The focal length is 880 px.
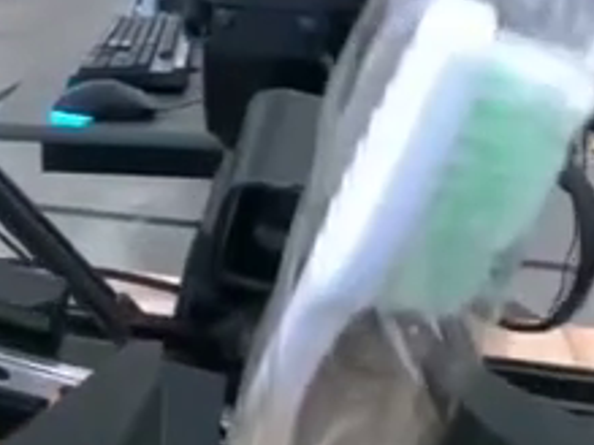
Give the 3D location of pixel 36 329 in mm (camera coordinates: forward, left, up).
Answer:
(234, 71, -29)

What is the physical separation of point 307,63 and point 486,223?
182 mm

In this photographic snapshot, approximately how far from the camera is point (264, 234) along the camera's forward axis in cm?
22.8

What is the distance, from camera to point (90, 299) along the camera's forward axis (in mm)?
617

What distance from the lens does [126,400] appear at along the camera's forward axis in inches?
3.37

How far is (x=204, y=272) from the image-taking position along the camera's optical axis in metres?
0.233

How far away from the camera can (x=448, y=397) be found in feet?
0.305

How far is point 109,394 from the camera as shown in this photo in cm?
8.6

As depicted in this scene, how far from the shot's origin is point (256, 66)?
0.263 meters

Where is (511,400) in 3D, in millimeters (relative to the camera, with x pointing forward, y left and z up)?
(89, -21, -17)

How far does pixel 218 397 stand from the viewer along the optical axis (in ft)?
0.704

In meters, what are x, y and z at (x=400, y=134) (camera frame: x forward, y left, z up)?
(0.082, -0.009, 0.008)

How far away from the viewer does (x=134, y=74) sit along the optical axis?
109.8 cm

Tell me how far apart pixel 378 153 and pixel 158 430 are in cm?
3.8
